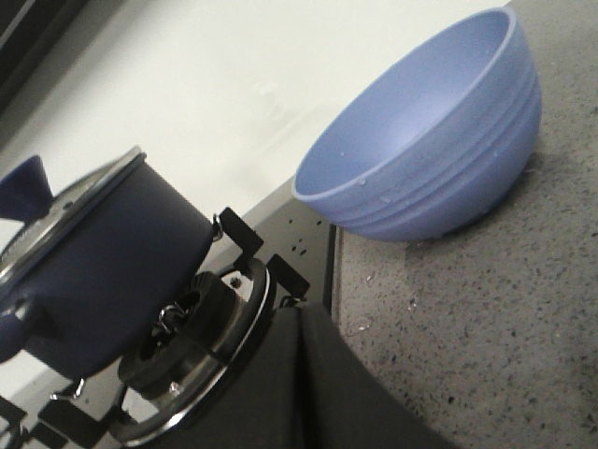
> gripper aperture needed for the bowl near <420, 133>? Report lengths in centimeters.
That'd be about 11.5 cm.
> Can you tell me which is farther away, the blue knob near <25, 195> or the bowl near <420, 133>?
The blue knob.
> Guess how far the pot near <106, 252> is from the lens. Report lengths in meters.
Somewhere near 0.283 m.
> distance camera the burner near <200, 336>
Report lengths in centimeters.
Roughly 32.6 cm from the viewpoint.
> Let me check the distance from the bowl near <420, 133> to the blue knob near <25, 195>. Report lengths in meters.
Looks like 0.278 m.
